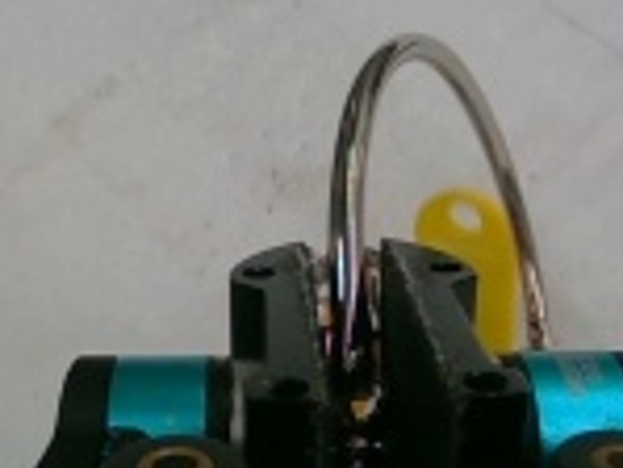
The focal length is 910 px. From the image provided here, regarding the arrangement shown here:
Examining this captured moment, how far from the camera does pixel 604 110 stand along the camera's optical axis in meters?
0.235

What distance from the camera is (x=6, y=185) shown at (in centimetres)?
25.9

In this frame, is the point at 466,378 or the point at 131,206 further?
the point at 131,206

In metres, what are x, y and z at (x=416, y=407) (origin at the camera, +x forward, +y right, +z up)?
(0.093, 0.010, -0.018)

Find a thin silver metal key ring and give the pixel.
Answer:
[420,185]

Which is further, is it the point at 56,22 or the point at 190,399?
the point at 56,22

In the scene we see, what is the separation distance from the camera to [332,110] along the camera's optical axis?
0.251 meters

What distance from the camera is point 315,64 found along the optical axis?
0.856 feet

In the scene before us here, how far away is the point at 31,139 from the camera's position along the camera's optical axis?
26.7 cm

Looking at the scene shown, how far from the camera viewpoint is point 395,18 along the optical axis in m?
0.265

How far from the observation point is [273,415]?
80 mm

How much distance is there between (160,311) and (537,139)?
104 mm

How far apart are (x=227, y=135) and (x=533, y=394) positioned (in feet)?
0.597

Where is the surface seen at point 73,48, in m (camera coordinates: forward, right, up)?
(0.284, -0.075, 0.058)

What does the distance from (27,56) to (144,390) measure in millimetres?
225

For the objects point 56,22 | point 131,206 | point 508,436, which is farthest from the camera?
point 56,22

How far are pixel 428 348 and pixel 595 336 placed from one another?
0.126 m

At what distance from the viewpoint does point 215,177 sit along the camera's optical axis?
24.7 centimetres
